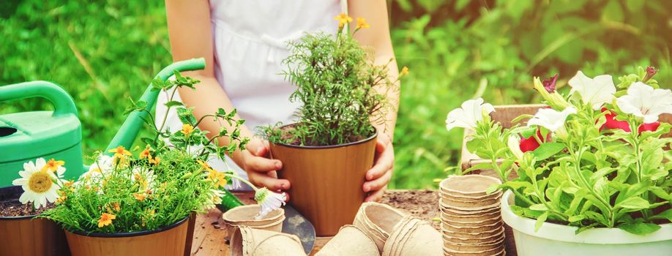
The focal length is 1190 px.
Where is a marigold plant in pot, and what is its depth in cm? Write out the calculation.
Location: (331, 126)
Endpoints: (320, 233), (342, 14)
Size in pixels = √((342 - 320)² + (233 - 14)²) = 220 px
Actual size ≈ 29.1 cm
Distance from the camera = focal length · actual size / size in pixels = 1190 · 29.1 / 220 = 157.4 cm
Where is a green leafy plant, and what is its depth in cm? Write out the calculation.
Location: (157, 176)
Endpoints: (40, 216), (247, 139)
Size in pixels = √((247 - 40)² + (216 - 139)²) = 221 px
Actual size ≈ 25.8 cm
Distance from the camera = focal length · actual size / size in pixels = 1190 · 25.8 / 221 = 138.9 cm
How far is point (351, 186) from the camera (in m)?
1.585
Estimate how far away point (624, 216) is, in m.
1.274
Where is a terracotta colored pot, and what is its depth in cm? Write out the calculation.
Location: (326, 181)
Endpoints: (271, 143), (360, 205)
Size in pixels = √((360 - 271)² + (205 - 143)²) = 108 px
Actual size ≈ 14.3 cm
Distance from the camera = focal length · actual size / size in pixels = 1190 · 14.3 / 108 = 157.6 cm
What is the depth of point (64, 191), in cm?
137.7
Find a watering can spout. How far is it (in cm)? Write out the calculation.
Location: (151, 101)
Endpoints: (107, 153), (199, 58)
Size in pixels = √((199 - 107)² + (153 - 58)²) = 132 px
Actual size ≈ 17.3 cm
Distance from the camera = focal length · actual size / size in pixels = 1190 · 17.3 / 132 = 156.0 cm
